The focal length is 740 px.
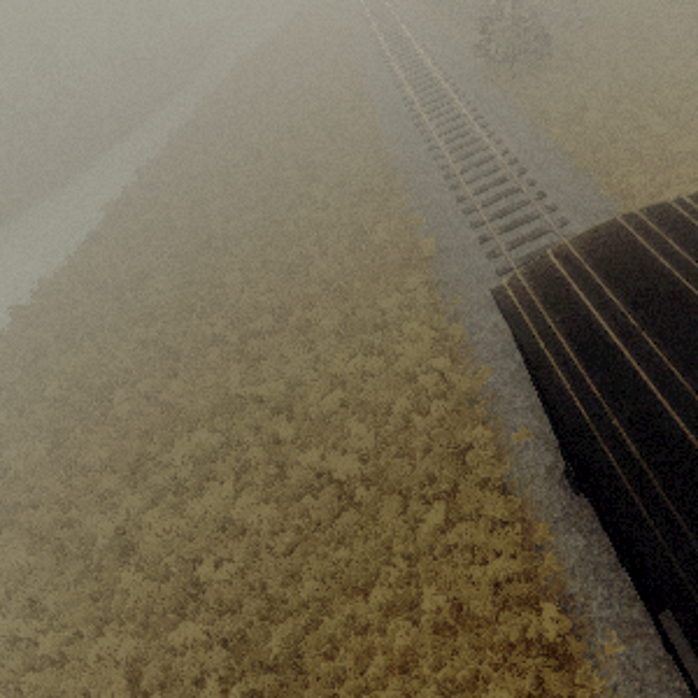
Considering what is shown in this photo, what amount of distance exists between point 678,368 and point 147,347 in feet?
67.8

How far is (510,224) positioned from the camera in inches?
829

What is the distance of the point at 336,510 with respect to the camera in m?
16.6

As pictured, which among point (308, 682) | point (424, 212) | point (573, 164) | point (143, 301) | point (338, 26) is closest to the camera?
point (308, 682)

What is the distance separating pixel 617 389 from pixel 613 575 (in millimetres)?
5331

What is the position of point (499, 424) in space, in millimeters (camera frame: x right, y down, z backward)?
(3266, 1554, -15920)

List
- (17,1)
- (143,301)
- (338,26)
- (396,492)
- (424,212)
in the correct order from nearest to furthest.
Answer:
(396,492) → (424,212) → (143,301) → (338,26) → (17,1)

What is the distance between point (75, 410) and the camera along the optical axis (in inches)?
980

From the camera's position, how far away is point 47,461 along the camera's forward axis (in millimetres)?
23484

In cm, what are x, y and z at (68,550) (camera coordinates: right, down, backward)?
(-644, 459, -1992)

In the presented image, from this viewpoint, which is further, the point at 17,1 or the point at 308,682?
the point at 17,1

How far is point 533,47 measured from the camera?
30.5 meters

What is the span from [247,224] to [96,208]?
15.3 metres

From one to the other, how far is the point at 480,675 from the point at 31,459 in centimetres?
1558

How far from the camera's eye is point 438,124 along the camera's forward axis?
1146 inches

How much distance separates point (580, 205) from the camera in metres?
20.5

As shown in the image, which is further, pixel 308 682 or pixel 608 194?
pixel 608 194

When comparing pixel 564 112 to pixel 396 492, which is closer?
pixel 396 492

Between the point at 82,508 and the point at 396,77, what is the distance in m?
25.1

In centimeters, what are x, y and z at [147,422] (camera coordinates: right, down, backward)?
(-538, 185, -2237)

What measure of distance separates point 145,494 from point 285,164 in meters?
18.3
